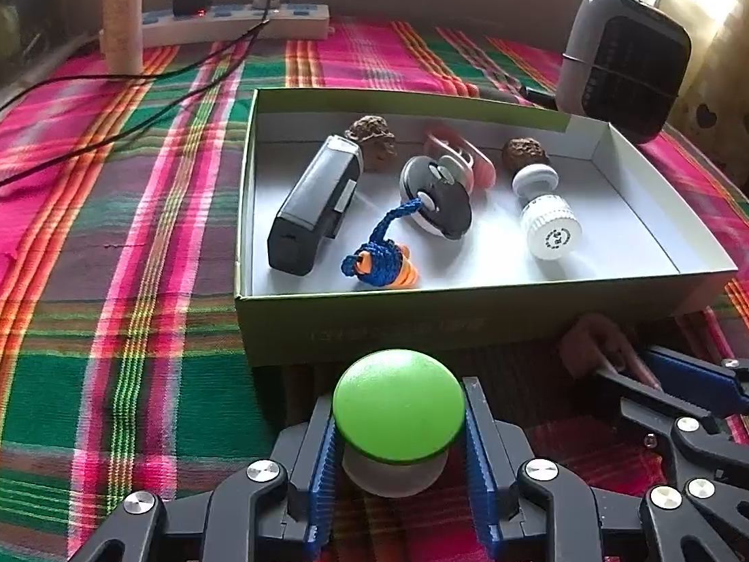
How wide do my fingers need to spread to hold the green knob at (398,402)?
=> about 3.3 cm
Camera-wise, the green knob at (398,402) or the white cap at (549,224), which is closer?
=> the green knob
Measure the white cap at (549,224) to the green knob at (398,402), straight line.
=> about 11.8 cm
